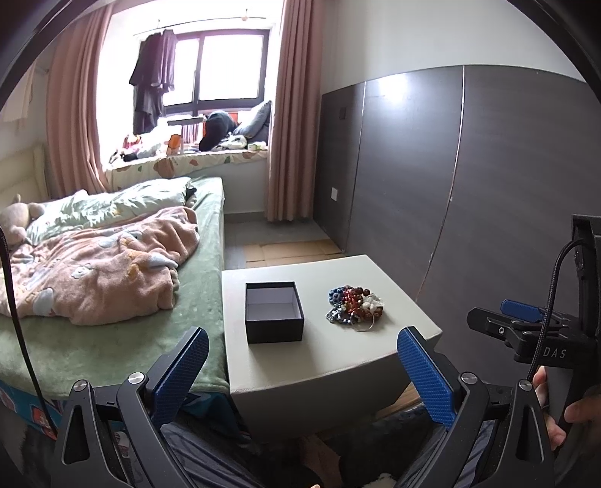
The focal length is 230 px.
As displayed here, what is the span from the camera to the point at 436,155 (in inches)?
29.95

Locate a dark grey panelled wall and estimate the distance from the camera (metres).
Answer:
[470,179], 0.624 metres

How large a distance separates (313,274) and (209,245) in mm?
366

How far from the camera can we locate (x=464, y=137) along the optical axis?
1.995 feet

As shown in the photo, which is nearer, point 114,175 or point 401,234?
point 401,234

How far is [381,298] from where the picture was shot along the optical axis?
1.726 feet

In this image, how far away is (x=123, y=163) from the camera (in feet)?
5.20

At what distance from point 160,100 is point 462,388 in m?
2.75

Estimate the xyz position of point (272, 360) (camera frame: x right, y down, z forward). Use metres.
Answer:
(-0.048, 0.197, 0.359)

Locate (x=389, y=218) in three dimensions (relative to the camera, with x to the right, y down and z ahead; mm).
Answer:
(444, -130, 1108)

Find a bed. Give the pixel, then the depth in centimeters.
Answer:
(110,331), 34.7 centimeters

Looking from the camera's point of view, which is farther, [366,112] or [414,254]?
[366,112]

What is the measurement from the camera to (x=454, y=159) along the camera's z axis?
0.68 m

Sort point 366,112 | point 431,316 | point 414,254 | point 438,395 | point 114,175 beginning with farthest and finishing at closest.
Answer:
point 114,175
point 366,112
point 414,254
point 431,316
point 438,395

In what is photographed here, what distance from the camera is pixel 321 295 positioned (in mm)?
533

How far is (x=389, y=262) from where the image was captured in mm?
1128

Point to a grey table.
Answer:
(398, 308)

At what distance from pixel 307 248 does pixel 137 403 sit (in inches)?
64.55

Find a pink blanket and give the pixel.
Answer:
(99, 270)

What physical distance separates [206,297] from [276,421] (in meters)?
0.31

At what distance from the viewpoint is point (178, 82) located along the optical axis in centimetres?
200.4
